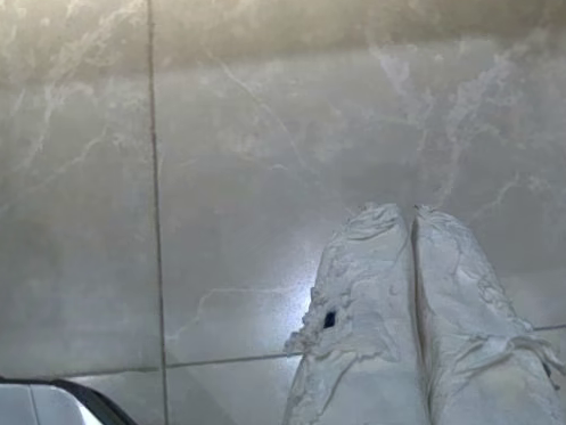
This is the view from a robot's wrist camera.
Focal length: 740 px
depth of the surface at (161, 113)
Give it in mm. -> approximately 853 mm
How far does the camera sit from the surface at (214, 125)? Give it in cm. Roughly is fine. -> approximately 84 cm
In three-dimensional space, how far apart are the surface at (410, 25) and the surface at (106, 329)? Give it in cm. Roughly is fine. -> approximately 48 cm
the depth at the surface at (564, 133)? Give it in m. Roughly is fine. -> approximately 0.80 m
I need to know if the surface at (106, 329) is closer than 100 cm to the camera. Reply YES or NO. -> YES
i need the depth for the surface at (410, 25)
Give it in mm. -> approximately 857 mm
